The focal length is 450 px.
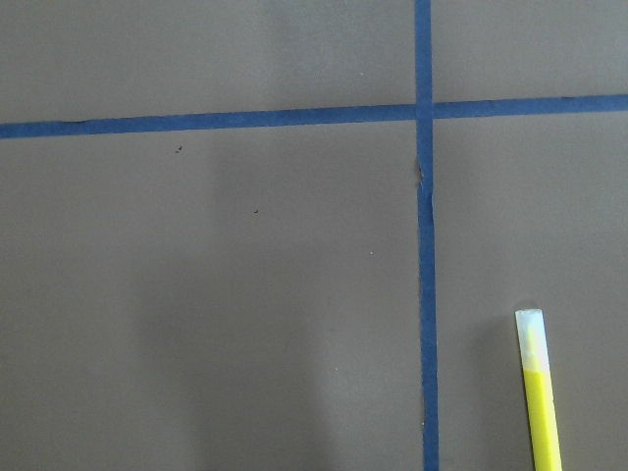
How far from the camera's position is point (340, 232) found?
294 mm

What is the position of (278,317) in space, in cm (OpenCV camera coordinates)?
(-2.4, 5.5, 29.8)

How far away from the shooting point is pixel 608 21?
281 millimetres

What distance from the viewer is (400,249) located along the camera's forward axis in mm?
292

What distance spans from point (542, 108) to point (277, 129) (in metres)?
0.17

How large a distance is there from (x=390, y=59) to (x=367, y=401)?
0.22 meters

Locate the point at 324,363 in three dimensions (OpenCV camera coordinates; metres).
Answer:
(0.006, 0.085, 0.297)

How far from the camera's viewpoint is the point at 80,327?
30.5 cm

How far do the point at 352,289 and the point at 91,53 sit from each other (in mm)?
232

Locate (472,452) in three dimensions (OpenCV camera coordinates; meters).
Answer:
(0.102, 0.142, 0.293)

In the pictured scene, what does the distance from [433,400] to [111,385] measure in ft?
0.70

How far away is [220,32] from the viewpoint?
295mm

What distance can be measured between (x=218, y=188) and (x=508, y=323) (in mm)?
206

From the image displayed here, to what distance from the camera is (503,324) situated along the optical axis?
0.951ft

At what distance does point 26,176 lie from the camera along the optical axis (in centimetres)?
30.4

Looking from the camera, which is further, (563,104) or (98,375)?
(98,375)

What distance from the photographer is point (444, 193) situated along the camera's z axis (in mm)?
290

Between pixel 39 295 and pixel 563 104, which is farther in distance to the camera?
pixel 39 295

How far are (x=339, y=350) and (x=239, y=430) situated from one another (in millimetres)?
85

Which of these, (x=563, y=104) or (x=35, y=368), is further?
(x=35, y=368)

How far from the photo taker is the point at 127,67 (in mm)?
298
